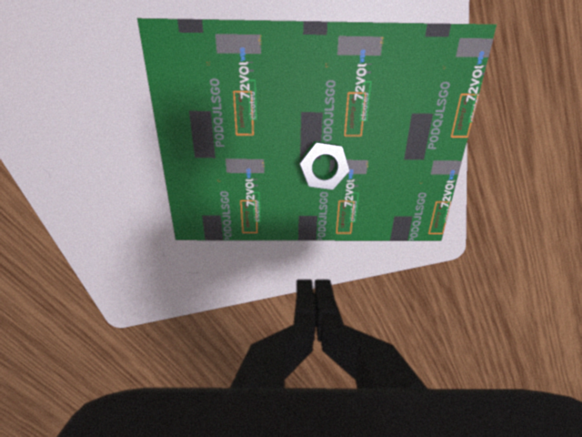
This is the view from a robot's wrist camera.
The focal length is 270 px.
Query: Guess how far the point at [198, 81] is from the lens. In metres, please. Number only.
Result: 0.153
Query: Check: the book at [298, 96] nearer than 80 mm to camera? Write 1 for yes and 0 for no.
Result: 0
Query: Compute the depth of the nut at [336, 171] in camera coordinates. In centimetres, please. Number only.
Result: 16.4
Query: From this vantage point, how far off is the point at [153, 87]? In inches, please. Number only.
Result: 6.1
